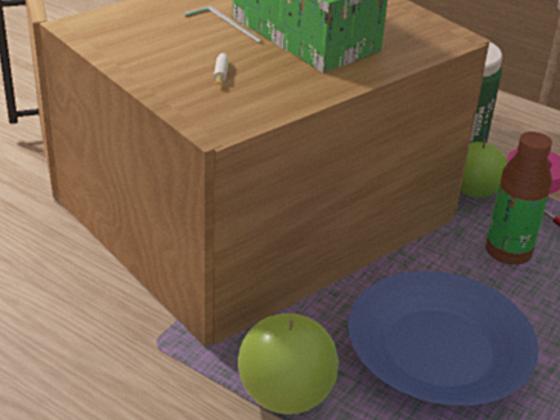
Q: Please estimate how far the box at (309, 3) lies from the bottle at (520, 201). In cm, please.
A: 28.6
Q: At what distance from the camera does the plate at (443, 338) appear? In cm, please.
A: 85.6
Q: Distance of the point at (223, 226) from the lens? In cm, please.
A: 76.4
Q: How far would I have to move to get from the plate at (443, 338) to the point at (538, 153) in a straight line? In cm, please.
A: 19.4
